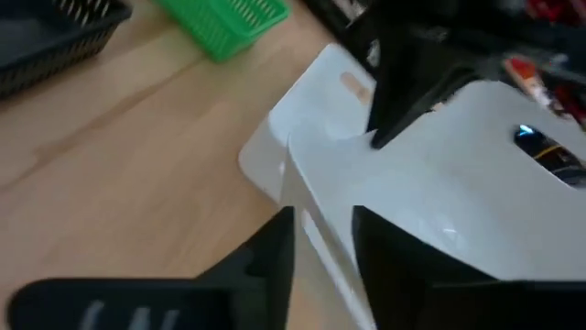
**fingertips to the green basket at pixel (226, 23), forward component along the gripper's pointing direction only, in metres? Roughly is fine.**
approx. 0.24 m

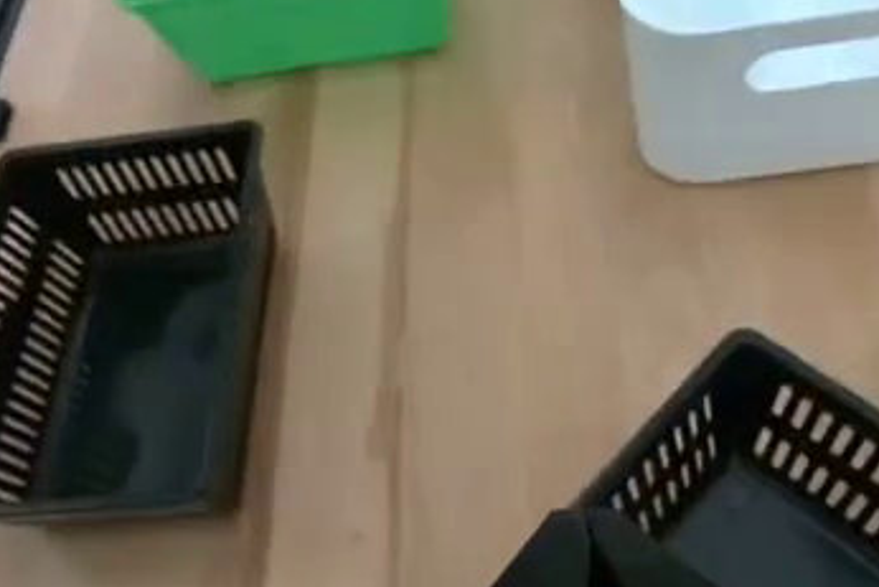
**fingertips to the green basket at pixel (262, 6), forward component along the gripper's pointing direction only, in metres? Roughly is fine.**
approx. 0.29 m

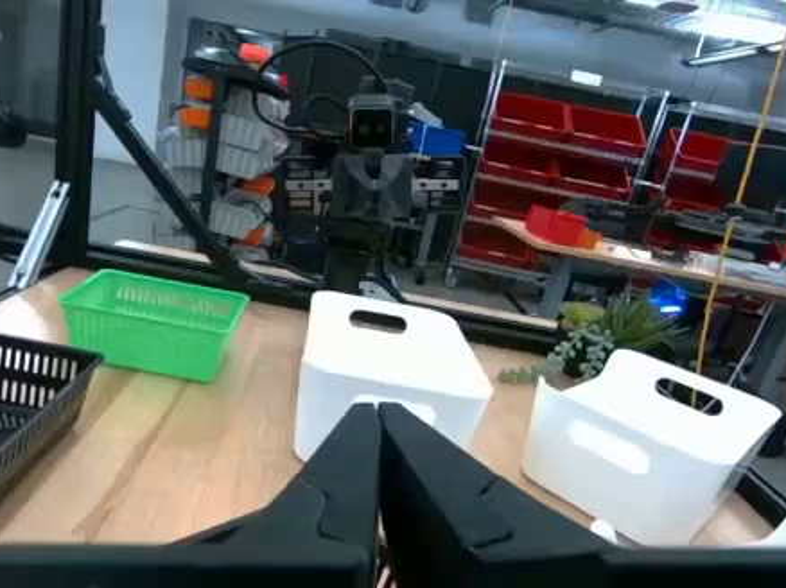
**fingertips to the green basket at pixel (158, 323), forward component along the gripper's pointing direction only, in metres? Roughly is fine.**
approx. 0.35 m

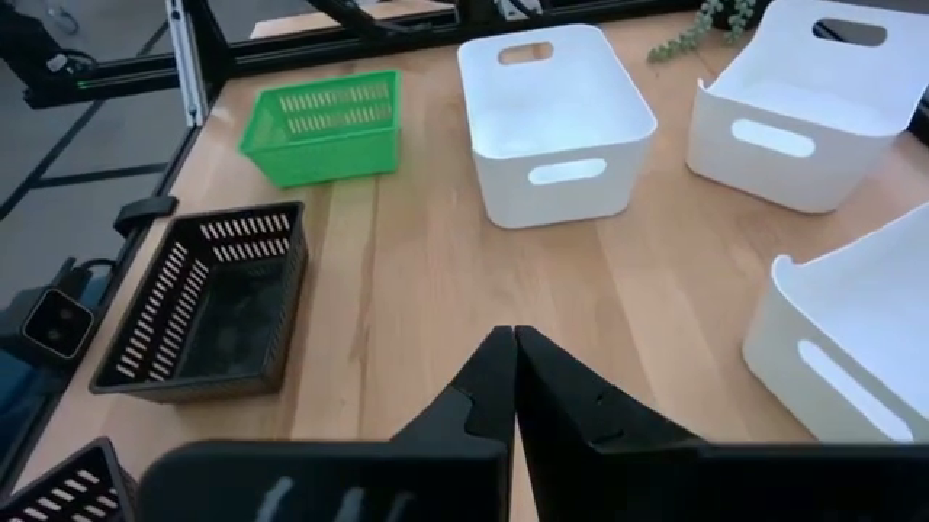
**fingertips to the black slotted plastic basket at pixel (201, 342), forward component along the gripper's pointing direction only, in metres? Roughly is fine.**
approx. 0.21 m

